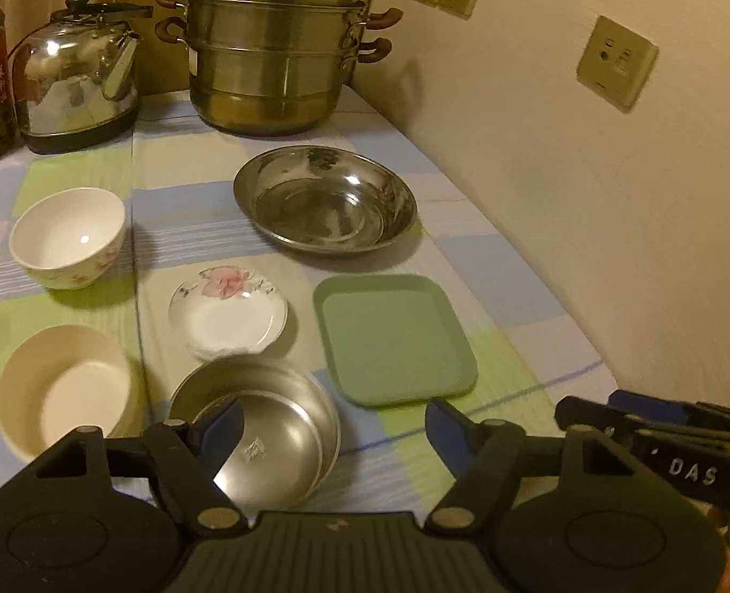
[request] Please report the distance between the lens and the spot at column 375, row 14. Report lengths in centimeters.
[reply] 50.3 centimeters
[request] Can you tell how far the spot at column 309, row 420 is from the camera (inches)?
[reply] 10.7 inches
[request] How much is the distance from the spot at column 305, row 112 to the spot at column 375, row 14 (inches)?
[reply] 7.7 inches
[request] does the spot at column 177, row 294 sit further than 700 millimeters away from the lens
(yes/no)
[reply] no
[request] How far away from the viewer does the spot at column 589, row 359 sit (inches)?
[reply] 16.2 inches
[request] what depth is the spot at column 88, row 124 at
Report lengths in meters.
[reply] 0.452 meters
